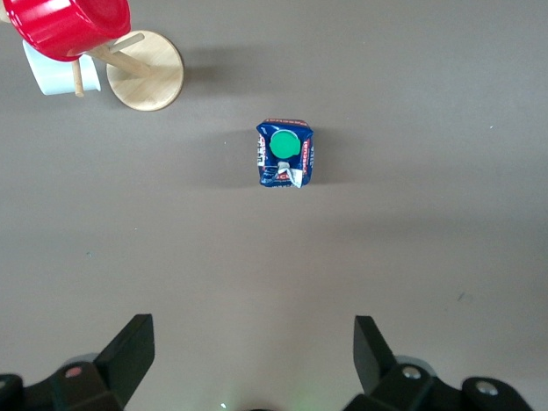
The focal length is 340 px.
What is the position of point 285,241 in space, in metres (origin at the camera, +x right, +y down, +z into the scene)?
(0.022, 0.066, 0.617)

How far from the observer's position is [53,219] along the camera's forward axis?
62.2 centimetres

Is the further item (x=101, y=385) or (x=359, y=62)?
(x=359, y=62)

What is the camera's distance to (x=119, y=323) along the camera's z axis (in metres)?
0.66

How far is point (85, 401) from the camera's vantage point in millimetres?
87

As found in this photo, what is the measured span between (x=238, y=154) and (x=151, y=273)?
0.916 feet

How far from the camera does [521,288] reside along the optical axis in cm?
62.3

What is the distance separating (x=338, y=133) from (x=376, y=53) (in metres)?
0.14

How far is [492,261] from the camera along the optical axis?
614mm

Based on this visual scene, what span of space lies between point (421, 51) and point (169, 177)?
0.47 m

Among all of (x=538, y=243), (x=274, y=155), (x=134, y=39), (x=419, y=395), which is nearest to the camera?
(x=419, y=395)

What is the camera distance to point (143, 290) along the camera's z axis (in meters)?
0.65

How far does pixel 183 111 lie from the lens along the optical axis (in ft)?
1.89

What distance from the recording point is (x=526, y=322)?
637 millimetres

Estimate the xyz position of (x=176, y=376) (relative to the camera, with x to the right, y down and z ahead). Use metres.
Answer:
(-0.198, 0.346, 0.683)

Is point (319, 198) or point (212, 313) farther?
point (212, 313)

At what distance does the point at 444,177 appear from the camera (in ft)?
1.92

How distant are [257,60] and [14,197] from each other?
1.645 ft

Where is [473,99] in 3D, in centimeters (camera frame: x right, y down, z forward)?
(33.0, -17.5, 55.7)

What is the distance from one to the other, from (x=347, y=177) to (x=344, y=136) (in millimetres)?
70

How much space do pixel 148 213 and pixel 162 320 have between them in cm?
21.2

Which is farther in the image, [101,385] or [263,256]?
[263,256]

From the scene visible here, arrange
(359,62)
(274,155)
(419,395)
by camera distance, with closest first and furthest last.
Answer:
(419,395) < (274,155) < (359,62)
